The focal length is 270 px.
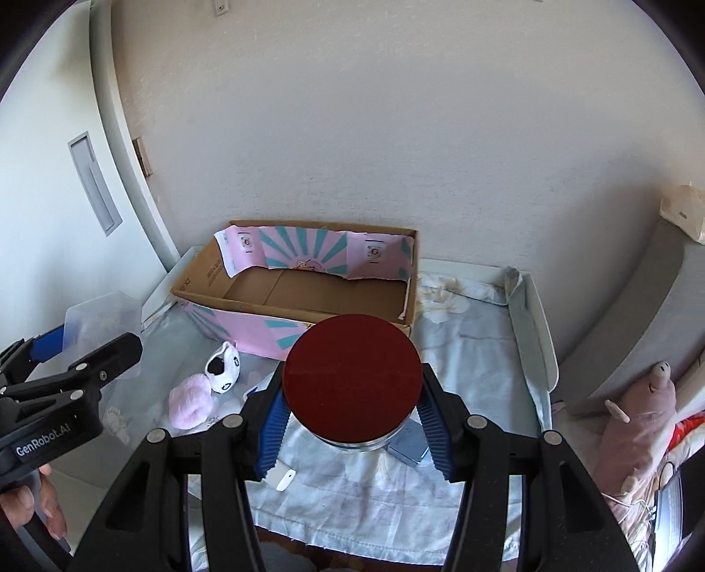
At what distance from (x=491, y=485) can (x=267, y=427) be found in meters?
0.067

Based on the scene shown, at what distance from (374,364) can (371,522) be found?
223mm

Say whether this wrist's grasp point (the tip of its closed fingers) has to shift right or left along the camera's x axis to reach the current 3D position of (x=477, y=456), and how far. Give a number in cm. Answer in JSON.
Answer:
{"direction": "right", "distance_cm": 3.4}

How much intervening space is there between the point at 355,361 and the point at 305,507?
0.230 m

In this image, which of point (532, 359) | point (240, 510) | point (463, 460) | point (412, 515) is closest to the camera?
point (240, 510)

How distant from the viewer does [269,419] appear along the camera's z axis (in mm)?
80

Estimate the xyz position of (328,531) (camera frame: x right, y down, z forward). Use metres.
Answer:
(-0.021, 0.232, 0.197)

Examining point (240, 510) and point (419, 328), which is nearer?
point (240, 510)

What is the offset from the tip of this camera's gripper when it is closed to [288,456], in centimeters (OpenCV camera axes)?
(-6.8, 13.6, 13.0)

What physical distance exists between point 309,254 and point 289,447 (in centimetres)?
29.0

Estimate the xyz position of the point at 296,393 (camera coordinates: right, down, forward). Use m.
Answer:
(-0.019, 0.034, 0.094)

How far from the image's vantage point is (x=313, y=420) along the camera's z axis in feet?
0.289

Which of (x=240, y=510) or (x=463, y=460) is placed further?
(x=463, y=460)

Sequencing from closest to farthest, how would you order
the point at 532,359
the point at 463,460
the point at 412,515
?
the point at 463,460 < the point at 412,515 < the point at 532,359

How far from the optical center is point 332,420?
87 mm

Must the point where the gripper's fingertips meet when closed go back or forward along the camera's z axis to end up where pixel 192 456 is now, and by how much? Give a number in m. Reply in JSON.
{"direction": "back", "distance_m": 0.069}

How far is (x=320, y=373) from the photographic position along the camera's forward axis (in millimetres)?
98

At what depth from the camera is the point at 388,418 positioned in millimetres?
86

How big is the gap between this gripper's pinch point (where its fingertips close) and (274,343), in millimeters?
210

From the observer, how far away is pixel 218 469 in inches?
2.06

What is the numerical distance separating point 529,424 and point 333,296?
1.090 ft

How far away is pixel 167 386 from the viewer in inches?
13.30

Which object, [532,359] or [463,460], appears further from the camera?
[532,359]

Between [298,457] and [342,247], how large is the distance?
0.964 ft

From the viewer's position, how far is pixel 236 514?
0.130 ft

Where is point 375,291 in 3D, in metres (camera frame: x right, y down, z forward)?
(0.042, -0.015, 0.416)

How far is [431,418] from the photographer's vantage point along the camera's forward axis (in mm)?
88
